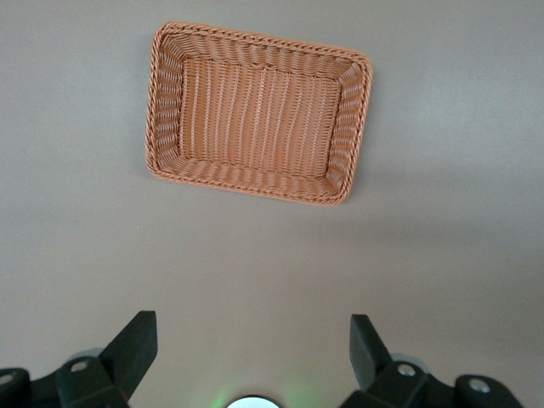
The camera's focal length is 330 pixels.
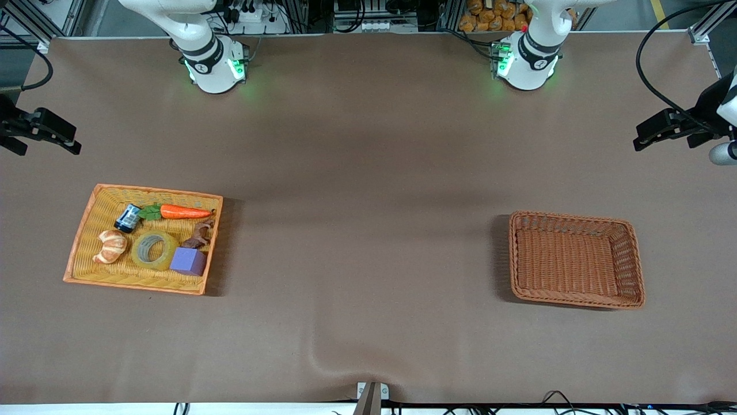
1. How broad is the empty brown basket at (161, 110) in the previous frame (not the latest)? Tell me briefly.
Just about 24.4cm.
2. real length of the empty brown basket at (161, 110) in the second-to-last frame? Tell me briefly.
About 34.7cm.
